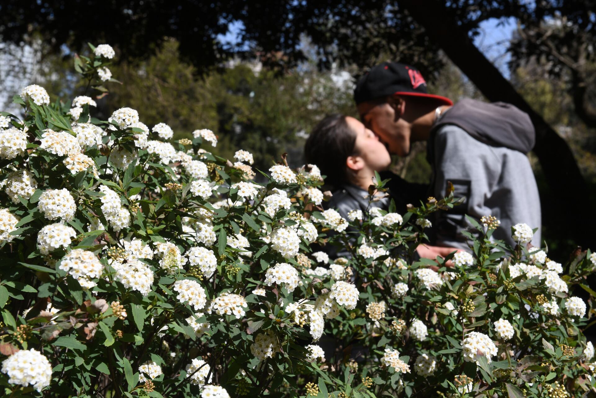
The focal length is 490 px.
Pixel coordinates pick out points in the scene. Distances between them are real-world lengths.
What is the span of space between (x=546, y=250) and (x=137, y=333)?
63.8 inches

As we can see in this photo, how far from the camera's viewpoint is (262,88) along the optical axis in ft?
69.6

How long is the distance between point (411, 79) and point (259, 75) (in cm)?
1500

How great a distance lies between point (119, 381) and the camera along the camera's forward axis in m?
1.60

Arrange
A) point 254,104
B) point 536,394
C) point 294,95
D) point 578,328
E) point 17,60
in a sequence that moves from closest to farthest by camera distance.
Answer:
point 536,394 → point 578,328 → point 17,60 → point 294,95 → point 254,104

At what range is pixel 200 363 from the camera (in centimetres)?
177

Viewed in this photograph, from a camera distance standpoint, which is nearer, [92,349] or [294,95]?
[92,349]

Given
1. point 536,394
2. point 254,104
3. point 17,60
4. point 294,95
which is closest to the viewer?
point 536,394

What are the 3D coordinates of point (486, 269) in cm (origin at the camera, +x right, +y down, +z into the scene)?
(72, 27, 189)

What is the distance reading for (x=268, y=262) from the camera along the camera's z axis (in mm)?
1621

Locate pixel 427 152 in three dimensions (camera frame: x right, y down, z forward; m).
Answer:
(0.79, -0.28, 2.99)

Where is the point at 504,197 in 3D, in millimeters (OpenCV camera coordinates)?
(1131, -8, 2688)

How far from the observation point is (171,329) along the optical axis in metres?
1.57

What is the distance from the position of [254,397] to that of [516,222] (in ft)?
5.80

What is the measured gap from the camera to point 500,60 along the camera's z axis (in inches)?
520

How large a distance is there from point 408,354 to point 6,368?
146 centimetres

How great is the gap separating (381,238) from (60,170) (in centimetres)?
126

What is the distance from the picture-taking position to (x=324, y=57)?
691 centimetres

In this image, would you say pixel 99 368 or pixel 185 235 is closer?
pixel 99 368

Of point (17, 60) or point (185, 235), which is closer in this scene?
point (185, 235)

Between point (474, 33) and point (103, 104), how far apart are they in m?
10.7

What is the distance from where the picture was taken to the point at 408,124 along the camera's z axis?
3.19 m

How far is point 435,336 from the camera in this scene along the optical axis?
2.02 m
